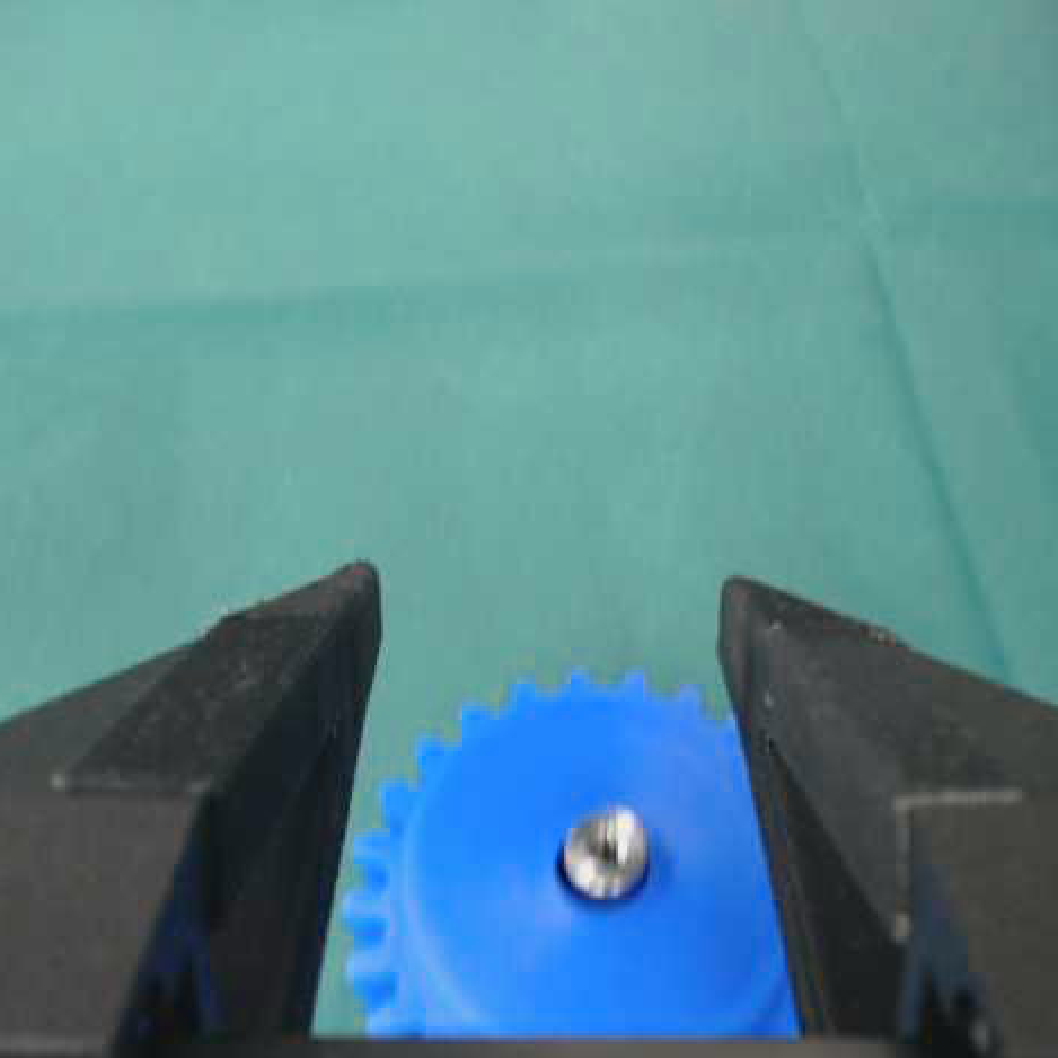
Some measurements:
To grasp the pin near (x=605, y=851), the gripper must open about 0.013 meters.
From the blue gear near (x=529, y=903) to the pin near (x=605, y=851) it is 0.013 meters.
